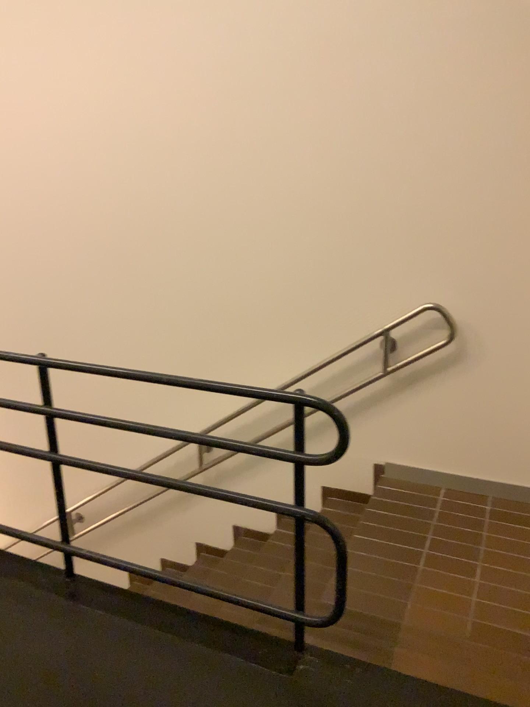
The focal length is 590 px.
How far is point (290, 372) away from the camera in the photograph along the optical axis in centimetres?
300

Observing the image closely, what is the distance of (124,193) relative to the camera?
3.10 meters

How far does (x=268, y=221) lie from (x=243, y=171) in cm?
26

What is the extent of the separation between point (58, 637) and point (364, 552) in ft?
3.85

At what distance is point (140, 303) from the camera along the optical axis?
3270mm

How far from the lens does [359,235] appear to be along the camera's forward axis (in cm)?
265

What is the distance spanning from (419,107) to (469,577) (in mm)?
1836

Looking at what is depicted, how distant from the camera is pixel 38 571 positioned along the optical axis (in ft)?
7.54

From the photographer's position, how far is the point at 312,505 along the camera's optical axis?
10.0 ft

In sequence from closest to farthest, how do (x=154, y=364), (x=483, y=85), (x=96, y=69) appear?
(x=483, y=85)
(x=96, y=69)
(x=154, y=364)

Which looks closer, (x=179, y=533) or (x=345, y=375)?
(x=345, y=375)

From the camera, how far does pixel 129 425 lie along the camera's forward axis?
1772mm

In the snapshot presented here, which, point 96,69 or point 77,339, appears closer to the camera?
point 96,69

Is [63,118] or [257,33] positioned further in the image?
[63,118]

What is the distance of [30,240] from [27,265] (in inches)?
6.2

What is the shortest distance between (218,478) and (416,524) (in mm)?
1178

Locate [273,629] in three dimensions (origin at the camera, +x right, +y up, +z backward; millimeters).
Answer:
(34, -1016, -2105)

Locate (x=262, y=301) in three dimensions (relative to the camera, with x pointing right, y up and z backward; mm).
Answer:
(-8, 224, -2951)

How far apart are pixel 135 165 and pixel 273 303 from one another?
101 centimetres

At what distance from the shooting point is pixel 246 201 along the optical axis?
2826 mm

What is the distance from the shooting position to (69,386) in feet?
11.3

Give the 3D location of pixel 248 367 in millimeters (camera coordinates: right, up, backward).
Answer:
(-81, -114, -3098)

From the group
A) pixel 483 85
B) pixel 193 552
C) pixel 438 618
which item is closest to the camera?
pixel 438 618
